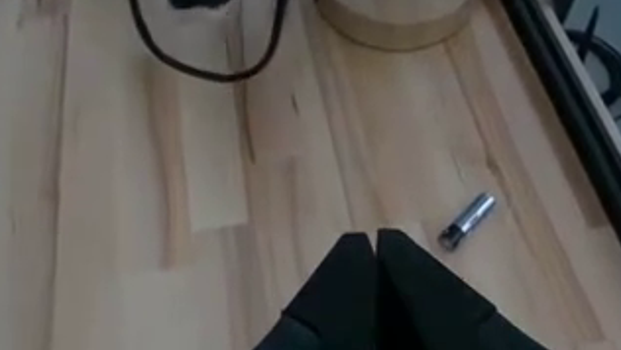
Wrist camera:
How far does the camera sit from the spot at (602, 30)? Reply in plain English.

The range from the camera to the spot at (602, 30) is 1723 mm.

Of the two, the spot at (498, 323) and the spot at (199, 134), which is closest to the camera? Reply in plain English.

Between the spot at (498, 323) and the spot at (199, 134), the one more in the foreground is the spot at (498, 323).

i need the depth for the spot at (486, 85)
Reply in plain English.

The range from the camera to the spot at (486, 85) is 522 mm.

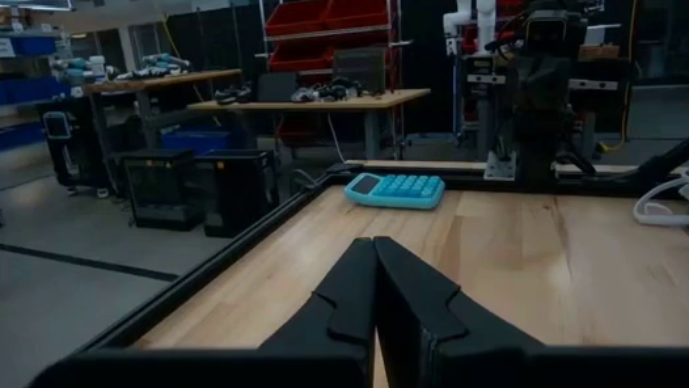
How far does the camera sit from the spot at (557, 67)? Reply in plain English.

The range from the camera to the spot at (557, 67) is 491 mm.

Of the two, the spot at (202, 206) and the spot at (519, 83), which is closest to the camera? Reply in plain English.

Between the spot at (202, 206) and the spot at (519, 83), the one more in the foreground is the spot at (519, 83).

i need the depth for the spot at (18, 240)
Reply in plain English.

The range from the camera to the spot at (18, 240) is 2829 mm.

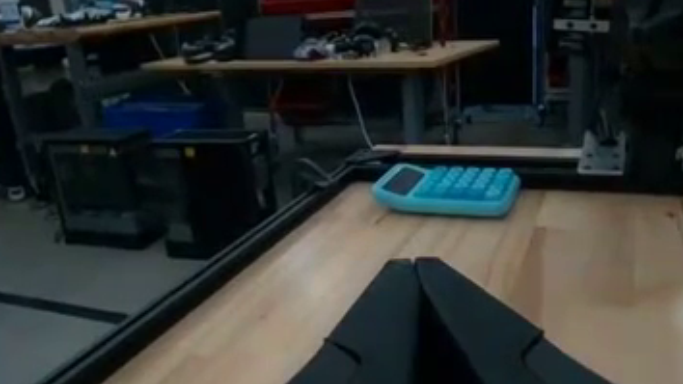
How far does the camera sit from the spot at (211, 126)? Reply in plain English.

The range from the camera to the spot at (211, 126) is 3200 mm.

Of the two, the spot at (628, 300) and the spot at (176, 85), which is closest to the camera? Reply in plain English.

Between the spot at (628, 300) and the spot at (176, 85), the one more in the foreground is the spot at (628, 300).

i need the depth for the spot at (170, 54)
Reply in plain English.

The range from the camera to the spot at (170, 54) is 3650 mm.

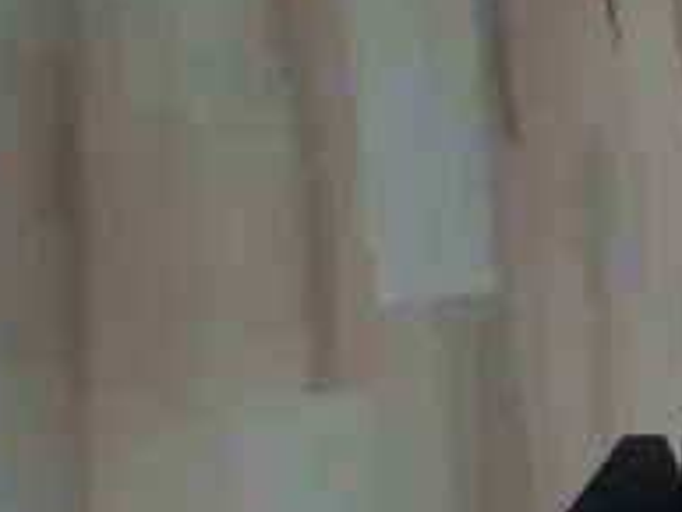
How far does the camera sit from the spot at (189, 277)? Reply in plain English.

The range from the camera to the spot at (189, 277) is 388 mm.

i need the depth for the spot at (425, 171)
Reply in plain English.

The range from the camera to the spot at (425, 171) is 386 mm.

